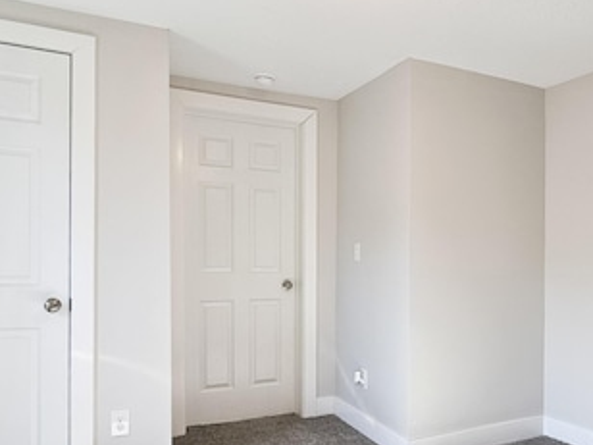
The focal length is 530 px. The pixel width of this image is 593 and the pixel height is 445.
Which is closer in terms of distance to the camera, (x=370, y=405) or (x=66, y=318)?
(x=66, y=318)

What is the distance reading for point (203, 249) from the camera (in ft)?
12.6

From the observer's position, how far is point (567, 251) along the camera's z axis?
3.17 m

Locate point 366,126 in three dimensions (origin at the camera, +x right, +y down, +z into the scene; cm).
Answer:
(49, -62, 358)

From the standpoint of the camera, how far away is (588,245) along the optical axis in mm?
3021

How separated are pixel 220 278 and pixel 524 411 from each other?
227cm

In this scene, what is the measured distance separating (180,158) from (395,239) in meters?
1.53

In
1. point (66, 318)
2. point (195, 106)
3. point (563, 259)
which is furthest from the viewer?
point (195, 106)

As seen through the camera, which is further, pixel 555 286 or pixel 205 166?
pixel 205 166

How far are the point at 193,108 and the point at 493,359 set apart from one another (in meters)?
2.56

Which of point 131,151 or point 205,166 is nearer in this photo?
point 131,151

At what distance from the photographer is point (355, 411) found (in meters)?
3.52

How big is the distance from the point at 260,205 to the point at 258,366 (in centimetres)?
118

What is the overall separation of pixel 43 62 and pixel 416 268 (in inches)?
81.9

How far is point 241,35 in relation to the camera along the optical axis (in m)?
2.98

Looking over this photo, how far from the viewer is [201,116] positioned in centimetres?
388

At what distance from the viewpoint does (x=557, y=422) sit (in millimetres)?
3121

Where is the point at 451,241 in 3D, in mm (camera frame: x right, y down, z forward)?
(936, 118, 3078)

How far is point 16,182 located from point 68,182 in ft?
0.67

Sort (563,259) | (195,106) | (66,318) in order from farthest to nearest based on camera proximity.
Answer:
1. (195,106)
2. (563,259)
3. (66,318)

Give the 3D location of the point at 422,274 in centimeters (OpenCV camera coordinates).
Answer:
(74, 31, 300)

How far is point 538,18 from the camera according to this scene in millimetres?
2483

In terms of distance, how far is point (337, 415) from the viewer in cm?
378
